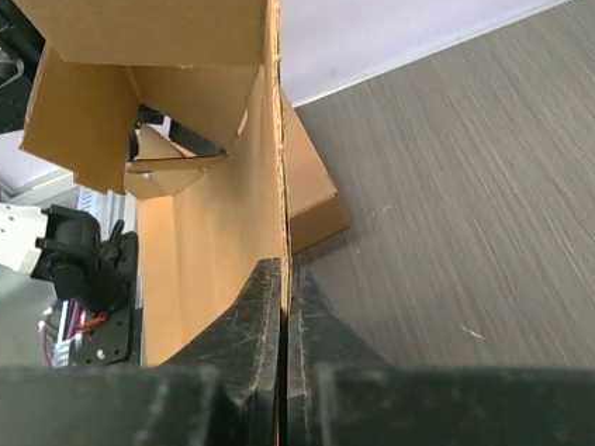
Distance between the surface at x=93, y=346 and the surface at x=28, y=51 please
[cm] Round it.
39 centimetres
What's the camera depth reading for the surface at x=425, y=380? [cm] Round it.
3 centimetres
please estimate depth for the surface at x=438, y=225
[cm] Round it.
62 centimetres
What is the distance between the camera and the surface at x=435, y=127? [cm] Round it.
71 centimetres
